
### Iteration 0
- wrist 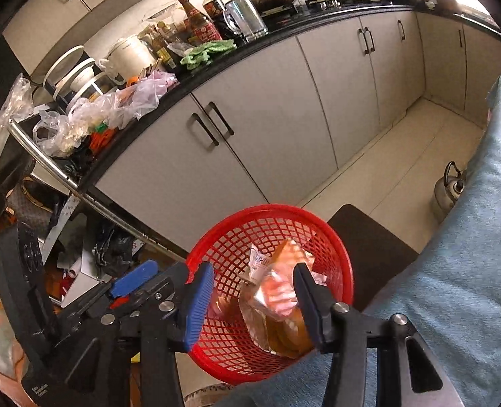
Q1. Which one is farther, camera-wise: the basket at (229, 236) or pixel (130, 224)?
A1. pixel (130, 224)


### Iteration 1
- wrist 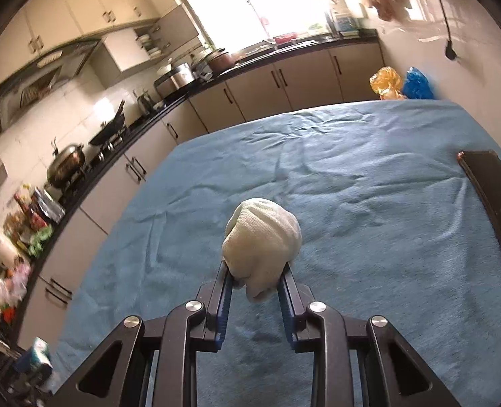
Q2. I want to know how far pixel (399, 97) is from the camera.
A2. 18 inches

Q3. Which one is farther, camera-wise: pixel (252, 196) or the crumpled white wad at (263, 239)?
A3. pixel (252, 196)

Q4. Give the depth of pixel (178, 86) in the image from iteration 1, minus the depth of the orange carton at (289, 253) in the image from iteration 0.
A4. 42 inches

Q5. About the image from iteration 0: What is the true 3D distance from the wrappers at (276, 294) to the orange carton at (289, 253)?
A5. 2 inches

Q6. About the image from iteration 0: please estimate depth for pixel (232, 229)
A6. 11 inches

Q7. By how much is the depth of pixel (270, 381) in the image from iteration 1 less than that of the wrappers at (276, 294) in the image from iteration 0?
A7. 5 inches

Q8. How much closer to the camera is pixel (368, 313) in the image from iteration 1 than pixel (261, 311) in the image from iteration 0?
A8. 4 inches

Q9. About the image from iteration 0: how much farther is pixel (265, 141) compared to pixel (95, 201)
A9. 7 inches

